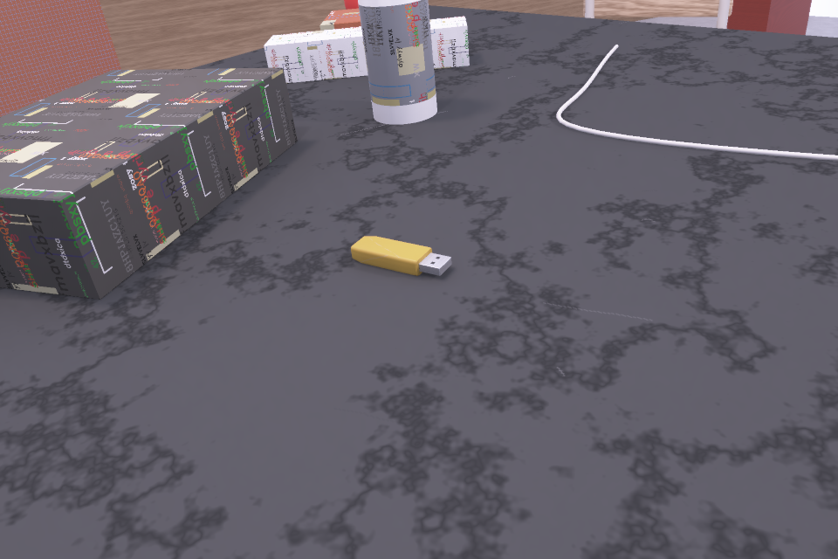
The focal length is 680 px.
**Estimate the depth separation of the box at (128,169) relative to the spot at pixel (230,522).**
13.9 cm

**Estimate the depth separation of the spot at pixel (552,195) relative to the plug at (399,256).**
6.3 cm

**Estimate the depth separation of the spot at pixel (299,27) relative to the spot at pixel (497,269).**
364.9 cm

